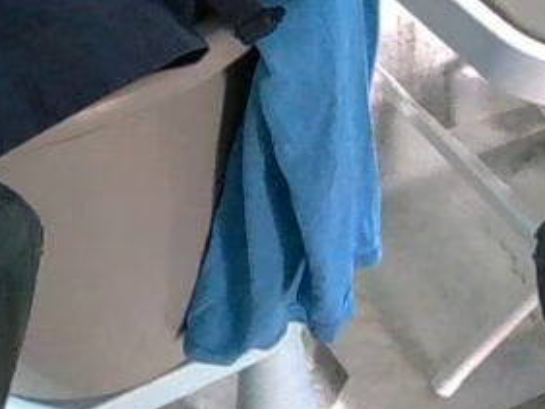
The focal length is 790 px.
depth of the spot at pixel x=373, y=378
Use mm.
824 mm
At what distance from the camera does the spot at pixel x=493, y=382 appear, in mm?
827 mm
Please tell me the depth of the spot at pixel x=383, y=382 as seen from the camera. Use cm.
82.2 cm
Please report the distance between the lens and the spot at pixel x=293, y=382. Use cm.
67.2 cm
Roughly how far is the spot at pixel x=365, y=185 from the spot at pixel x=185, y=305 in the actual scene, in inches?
4.8 in
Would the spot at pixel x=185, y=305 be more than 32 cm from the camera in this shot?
yes
